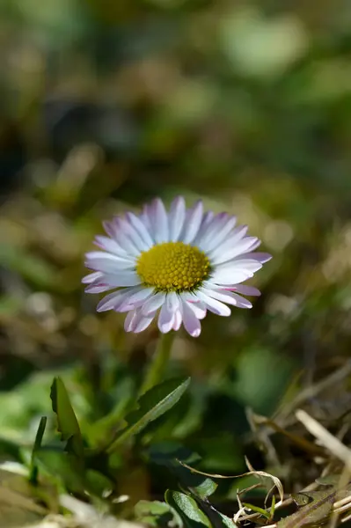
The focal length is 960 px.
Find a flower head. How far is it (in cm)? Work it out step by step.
Position in the image: (172, 266)
Edges: (83, 280), (269, 259)
Apparent size = √((269 - 83)² + (280 - 259)²) = 187 px
True size ≈ 2.4 cm
Depth = focal length · true size / apparent size = 960 · 2.4 / 187 = 12.3 cm
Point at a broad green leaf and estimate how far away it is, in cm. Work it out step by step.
Position in the image: (152, 407)
Edges: (108, 448), (189, 377)
Apparent size = √((189 - 108)² + (448 - 377)²) = 108 px
True size ≈ 1.3 cm
Depth = focal length · true size / apparent size = 960 · 1.3 / 108 = 11.6 cm
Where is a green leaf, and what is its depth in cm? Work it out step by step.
Position in the image: (67, 420)
Edges: (54, 378), (82, 463)
Apparent size = √((82 - 54)² + (463 - 378)²) = 89 px
True size ≈ 1.1 cm
Depth = focal length · true size / apparent size = 960 · 1.1 / 89 = 11.9 cm
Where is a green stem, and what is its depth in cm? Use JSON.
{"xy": [158, 362], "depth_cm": 12.6}
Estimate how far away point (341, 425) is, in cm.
12.9
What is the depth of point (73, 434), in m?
0.116
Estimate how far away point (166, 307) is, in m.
0.116
